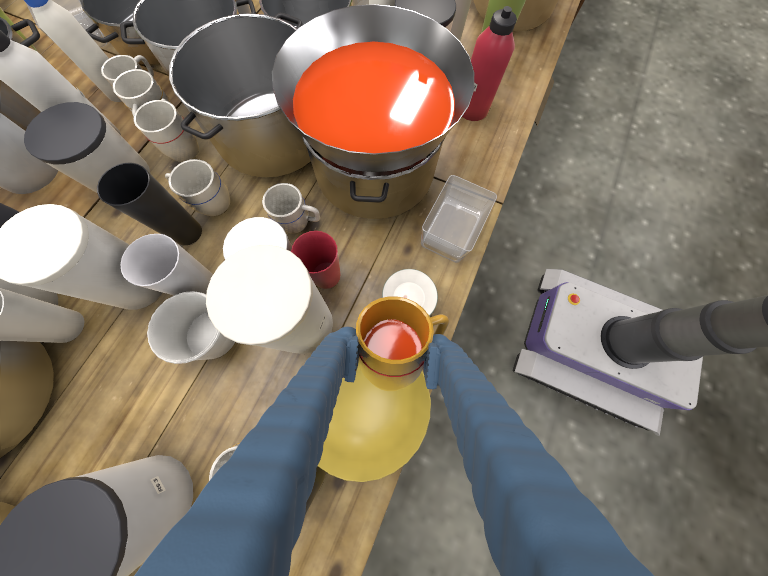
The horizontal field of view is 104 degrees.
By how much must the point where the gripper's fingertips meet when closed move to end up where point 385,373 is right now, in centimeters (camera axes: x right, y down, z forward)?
(-0.6, 1.4, -1.2)

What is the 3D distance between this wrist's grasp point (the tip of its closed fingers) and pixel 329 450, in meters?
0.290

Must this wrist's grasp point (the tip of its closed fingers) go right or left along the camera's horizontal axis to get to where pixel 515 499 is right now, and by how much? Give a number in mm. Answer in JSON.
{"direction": "right", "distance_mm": 28}

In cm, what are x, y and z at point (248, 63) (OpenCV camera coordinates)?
(-30.5, -50.6, 67.1)

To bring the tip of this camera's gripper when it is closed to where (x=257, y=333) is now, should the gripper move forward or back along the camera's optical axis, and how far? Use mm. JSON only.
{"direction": "forward", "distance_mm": 53}

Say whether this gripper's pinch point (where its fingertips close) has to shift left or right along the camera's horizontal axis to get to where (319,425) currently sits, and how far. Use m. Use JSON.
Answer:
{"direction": "left", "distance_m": 0.034}

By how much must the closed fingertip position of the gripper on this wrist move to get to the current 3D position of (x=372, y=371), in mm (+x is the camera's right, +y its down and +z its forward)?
(-19, 15, -2)

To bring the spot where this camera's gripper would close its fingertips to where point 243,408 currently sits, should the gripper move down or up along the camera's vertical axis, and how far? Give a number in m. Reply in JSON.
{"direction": "down", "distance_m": 0.150}

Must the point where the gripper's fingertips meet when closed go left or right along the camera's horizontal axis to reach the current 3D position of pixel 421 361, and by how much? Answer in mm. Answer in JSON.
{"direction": "right", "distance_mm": 28}

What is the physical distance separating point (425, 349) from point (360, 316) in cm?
7.0

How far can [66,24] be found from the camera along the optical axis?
23.19 inches

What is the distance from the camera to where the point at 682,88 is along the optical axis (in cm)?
182.4

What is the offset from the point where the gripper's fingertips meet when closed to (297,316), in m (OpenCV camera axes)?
(-0.111, -0.033, 0.060)

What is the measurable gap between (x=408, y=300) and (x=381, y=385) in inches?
3.67

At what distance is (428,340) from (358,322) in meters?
0.069

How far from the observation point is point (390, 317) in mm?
335

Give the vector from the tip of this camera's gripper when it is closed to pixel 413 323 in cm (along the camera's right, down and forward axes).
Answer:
(2.5, -2.8, 3.2)

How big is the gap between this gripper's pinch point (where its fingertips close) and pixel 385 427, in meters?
0.290

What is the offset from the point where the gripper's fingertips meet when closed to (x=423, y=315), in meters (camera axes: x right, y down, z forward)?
(0.032, -0.040, 0.004)

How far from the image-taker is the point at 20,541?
0.346 meters
